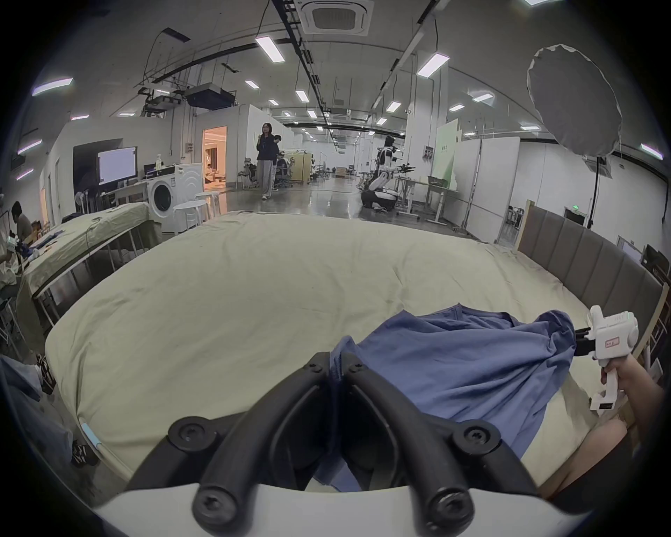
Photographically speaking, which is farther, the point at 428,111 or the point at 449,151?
the point at 428,111

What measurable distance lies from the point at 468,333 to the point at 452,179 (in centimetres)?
390.8

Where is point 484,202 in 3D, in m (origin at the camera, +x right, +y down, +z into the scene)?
(2.424, -1.080, 2.519)

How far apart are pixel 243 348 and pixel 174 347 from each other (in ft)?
0.41

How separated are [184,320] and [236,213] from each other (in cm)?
86.5

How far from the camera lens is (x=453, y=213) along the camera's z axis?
11.745 ft

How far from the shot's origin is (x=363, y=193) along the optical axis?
3.90 meters

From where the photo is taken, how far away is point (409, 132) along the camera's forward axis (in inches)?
192.28

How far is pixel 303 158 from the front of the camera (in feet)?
21.19

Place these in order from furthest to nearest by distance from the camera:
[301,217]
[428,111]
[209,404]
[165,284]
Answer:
[428,111]
[301,217]
[165,284]
[209,404]

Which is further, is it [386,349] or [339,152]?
[339,152]

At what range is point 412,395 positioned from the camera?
177 millimetres

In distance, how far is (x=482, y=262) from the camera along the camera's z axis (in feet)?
2.29

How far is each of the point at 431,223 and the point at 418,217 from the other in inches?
12.50

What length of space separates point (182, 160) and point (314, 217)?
7.41 m

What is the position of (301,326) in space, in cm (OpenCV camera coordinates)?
(-5.8, 9.8, 32.7)

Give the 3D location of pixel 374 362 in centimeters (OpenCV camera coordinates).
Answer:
(4.6, 10.9, 21.3)

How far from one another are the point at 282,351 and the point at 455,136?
4287 mm

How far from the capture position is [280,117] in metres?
6.25

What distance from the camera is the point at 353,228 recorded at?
0.88m

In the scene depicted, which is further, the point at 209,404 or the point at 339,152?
the point at 339,152

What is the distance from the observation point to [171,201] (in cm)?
175.5

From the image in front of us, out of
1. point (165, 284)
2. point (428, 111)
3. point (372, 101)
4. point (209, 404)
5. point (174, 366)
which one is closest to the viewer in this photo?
point (209, 404)
